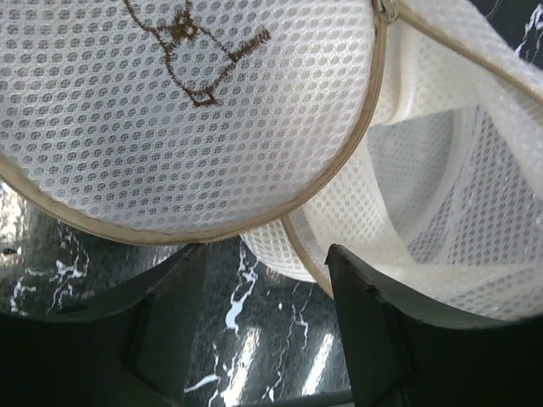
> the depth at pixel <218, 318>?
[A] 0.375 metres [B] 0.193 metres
B
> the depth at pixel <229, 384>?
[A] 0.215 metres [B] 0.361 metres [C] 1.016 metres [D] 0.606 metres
A
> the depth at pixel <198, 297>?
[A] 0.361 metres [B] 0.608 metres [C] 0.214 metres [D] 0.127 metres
D
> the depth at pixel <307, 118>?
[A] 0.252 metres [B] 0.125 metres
B
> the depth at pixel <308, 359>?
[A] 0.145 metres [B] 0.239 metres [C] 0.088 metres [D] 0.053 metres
B
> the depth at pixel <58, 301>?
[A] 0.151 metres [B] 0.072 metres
A
